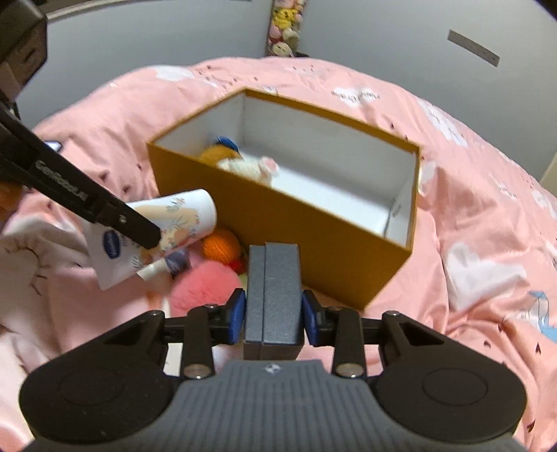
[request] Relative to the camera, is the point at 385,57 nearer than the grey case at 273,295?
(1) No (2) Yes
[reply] 1
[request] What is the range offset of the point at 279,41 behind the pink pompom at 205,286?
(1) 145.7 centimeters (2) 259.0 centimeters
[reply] 1
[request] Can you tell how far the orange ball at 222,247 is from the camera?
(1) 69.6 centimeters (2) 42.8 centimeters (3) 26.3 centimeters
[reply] 3
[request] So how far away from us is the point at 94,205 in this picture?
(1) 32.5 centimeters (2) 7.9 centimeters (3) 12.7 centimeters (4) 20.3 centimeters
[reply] 3
